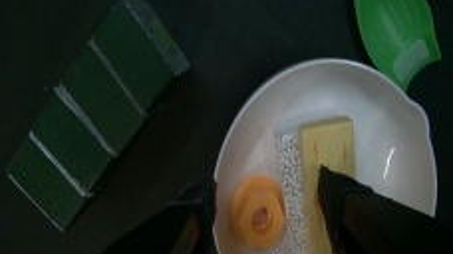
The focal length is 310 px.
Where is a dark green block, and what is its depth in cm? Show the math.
Position in the image: (34, 173)
Edges: (30, 199), (59, 171)
Size in the image = √((59 − 30)² + (199 − 171)²) = 40 px
Real size ≈ 1.9 cm
Depth = focal length × real size / size in the image = 310 × 1.9 / 40 = 14.7 cm
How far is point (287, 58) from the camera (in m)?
0.187
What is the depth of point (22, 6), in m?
0.188
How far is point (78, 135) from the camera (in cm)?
15.0
